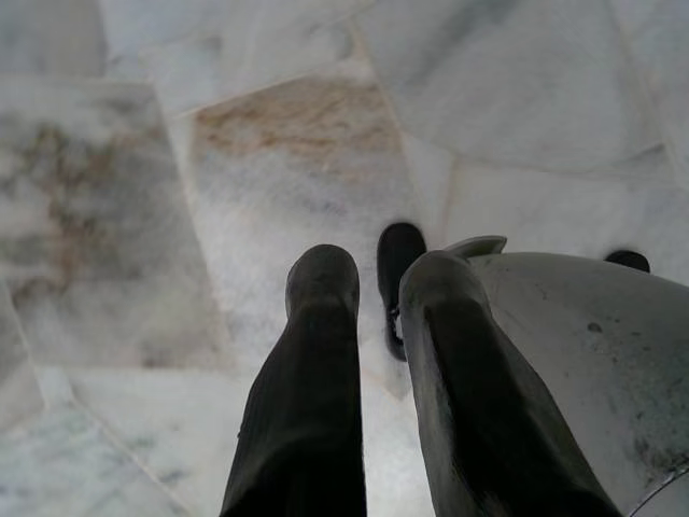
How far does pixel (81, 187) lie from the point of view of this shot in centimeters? 64.6 cm
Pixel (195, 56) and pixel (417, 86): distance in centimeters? 31.7 cm
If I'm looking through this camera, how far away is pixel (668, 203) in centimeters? 60.6 cm
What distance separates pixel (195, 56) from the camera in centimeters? 61.7 cm
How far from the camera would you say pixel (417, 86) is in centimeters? 60.3 cm
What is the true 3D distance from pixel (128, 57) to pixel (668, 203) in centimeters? 79.2 cm
